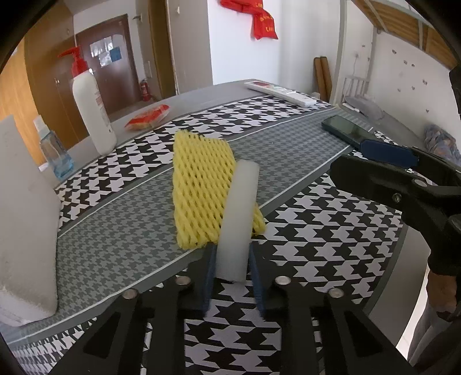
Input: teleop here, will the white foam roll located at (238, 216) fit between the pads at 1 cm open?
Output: no
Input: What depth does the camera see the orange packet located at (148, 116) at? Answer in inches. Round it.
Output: 10
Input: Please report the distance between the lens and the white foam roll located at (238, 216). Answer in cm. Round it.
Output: 13
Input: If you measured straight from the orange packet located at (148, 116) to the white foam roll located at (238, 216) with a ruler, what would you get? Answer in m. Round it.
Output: 0.25
